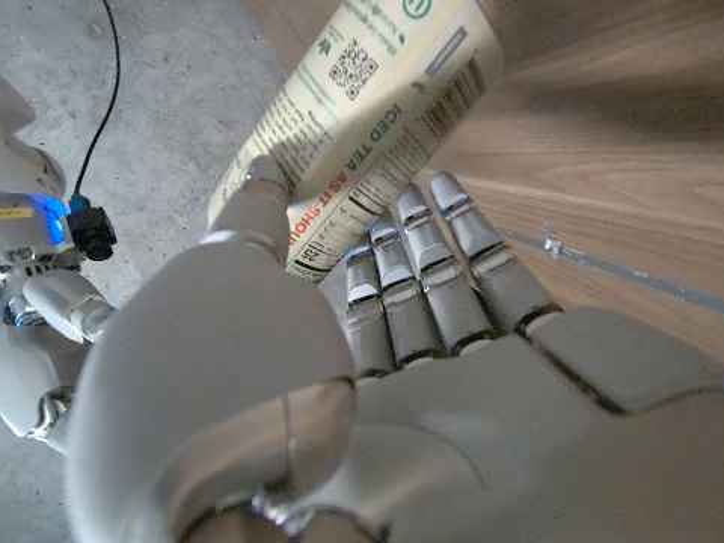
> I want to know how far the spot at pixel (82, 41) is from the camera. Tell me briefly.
Maybe 0.685 meters.
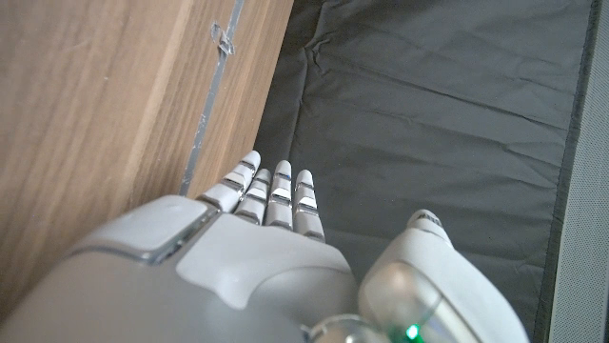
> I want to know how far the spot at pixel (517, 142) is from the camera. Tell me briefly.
Maybe 0.548 meters.
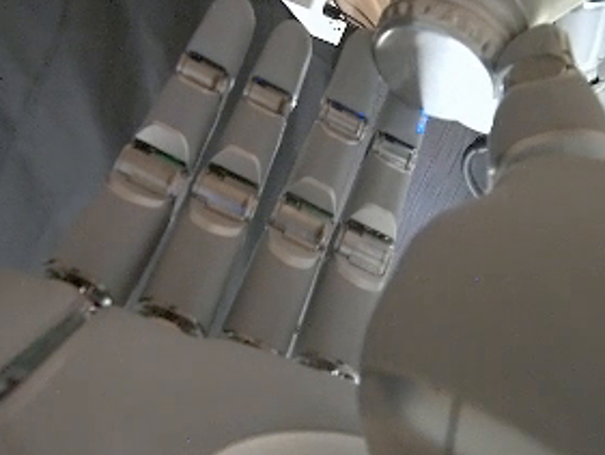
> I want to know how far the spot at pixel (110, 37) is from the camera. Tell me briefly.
Maybe 0.571 meters.
